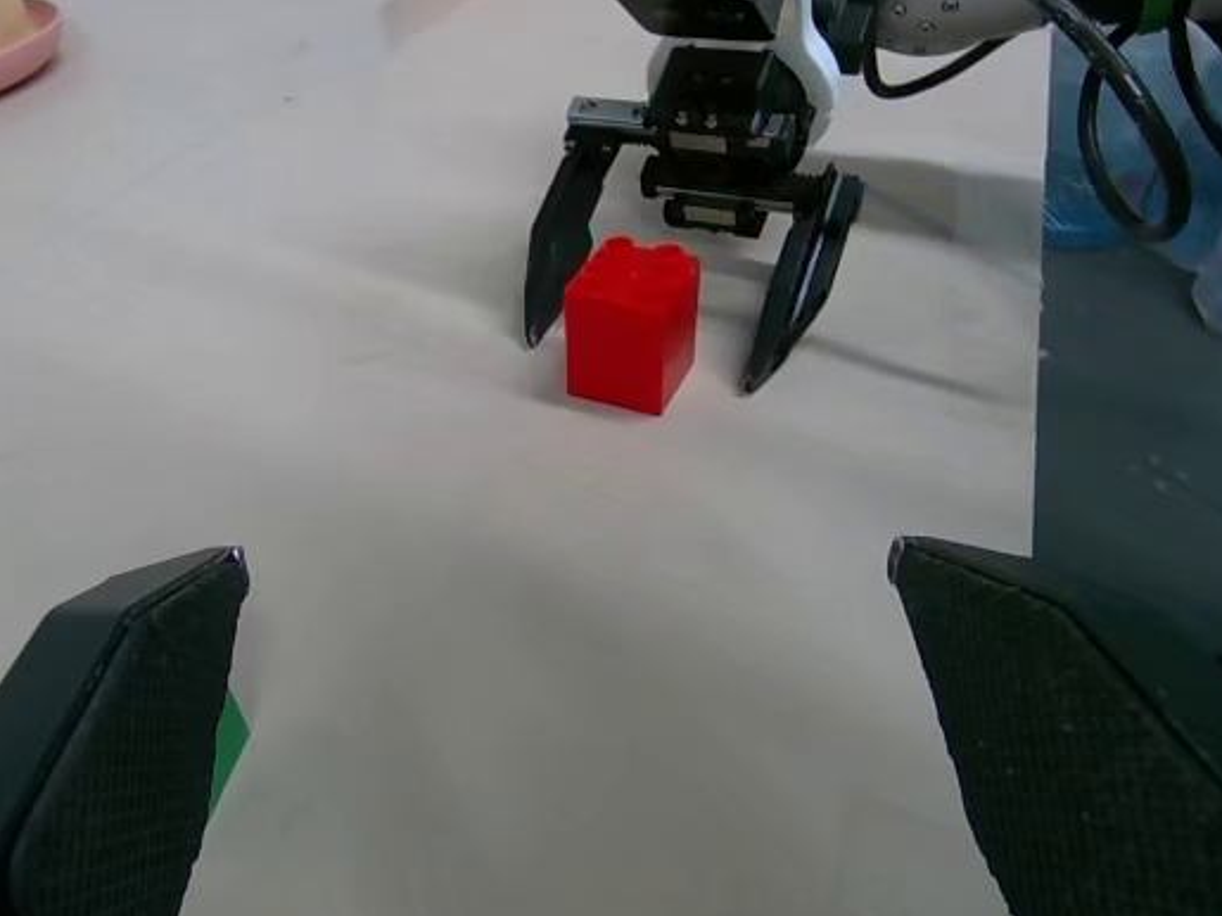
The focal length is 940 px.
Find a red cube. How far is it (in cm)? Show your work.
Pixel: (634, 300)
Opposite edges: (623, 407), (636, 246)
Size in pixels = sqrt((636 - 623)^2 + (407 - 246)^2) = 162 px
Physical size: about 4.7 cm
Depth = focal length * physical size / size in pixels = 940 * 4.7 / 162 = 27.3 cm
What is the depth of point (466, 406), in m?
0.29
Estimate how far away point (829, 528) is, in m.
0.24
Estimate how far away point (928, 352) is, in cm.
29.3
